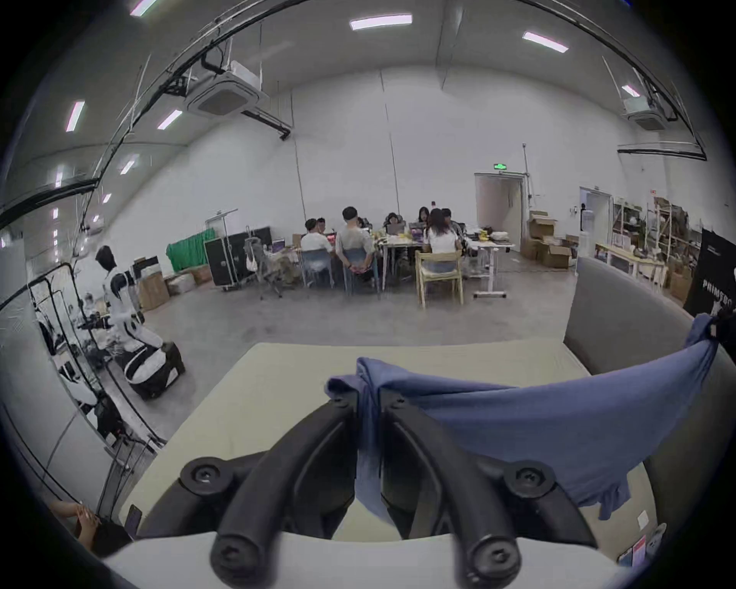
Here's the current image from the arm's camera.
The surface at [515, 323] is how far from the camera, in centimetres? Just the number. 208.8
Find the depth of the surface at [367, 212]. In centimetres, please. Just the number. 537.3
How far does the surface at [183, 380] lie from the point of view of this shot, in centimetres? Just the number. 169.9
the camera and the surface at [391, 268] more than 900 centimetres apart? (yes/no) No.
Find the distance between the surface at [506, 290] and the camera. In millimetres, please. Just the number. 2956
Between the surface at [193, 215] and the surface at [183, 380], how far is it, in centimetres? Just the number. 741.7
